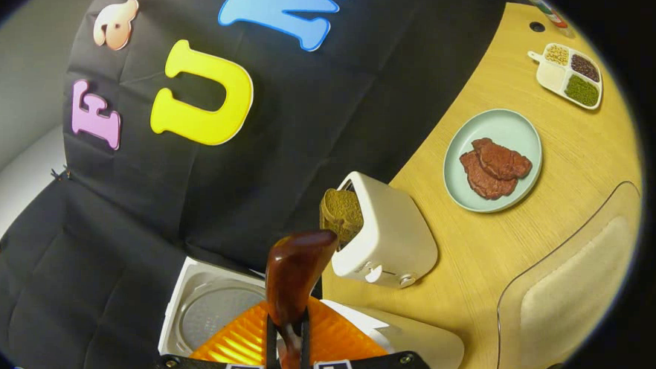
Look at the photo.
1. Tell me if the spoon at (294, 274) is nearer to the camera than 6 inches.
yep
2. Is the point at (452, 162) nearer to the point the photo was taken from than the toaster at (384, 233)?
nope
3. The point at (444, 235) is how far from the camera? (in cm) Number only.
41.2
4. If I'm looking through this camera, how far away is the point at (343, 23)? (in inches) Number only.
18.4
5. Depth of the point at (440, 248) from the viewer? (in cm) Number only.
40.4
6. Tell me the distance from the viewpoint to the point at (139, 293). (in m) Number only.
0.594
